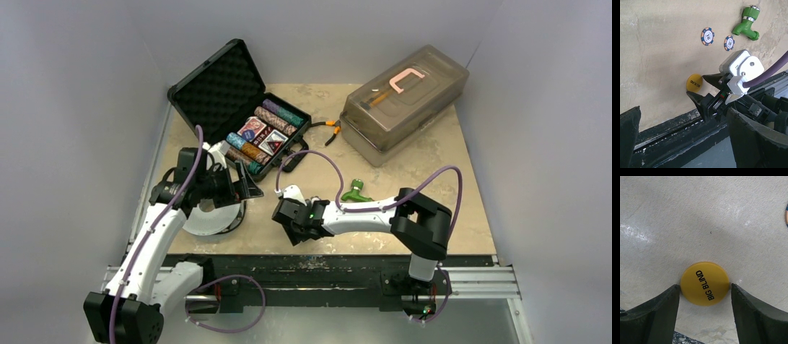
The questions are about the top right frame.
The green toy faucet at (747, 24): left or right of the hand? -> Right
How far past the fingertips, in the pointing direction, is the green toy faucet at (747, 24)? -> 294 millimetres
